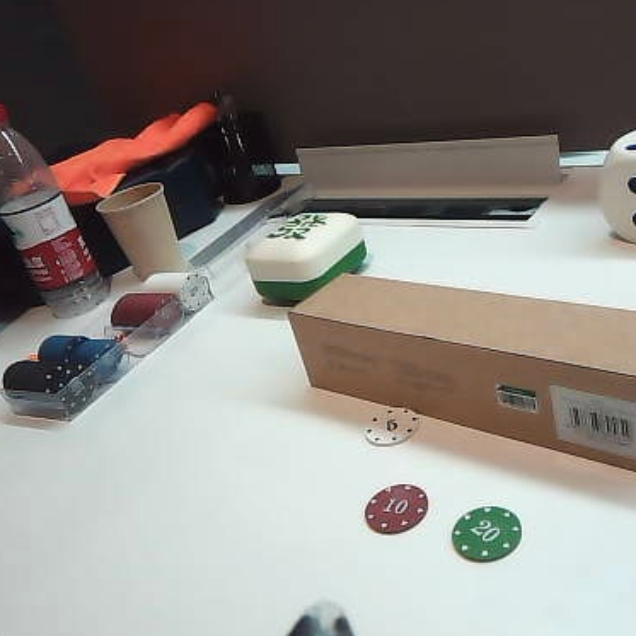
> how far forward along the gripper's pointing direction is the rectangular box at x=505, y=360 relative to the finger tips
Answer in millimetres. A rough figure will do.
319 millimetres.
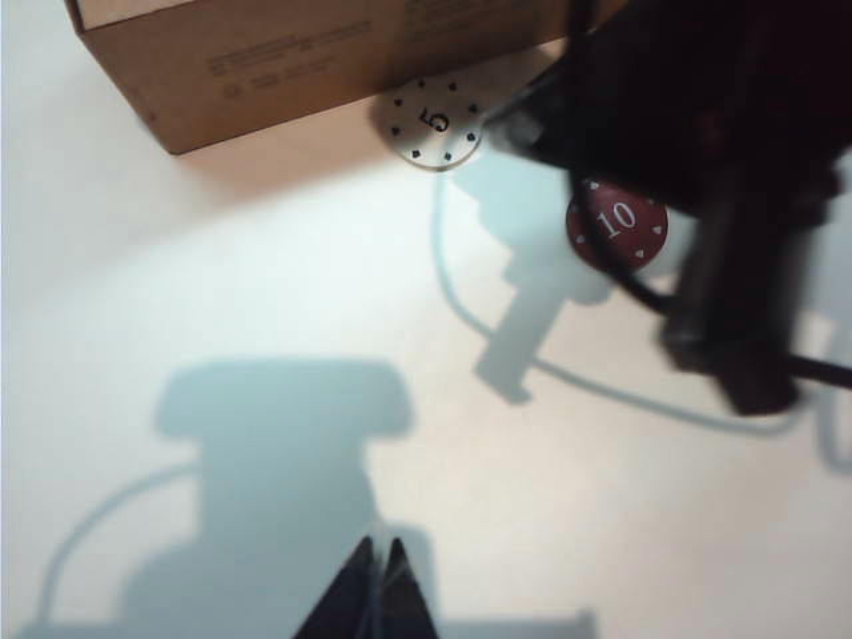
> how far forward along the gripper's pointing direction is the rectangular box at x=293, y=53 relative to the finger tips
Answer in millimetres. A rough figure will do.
162 millimetres.
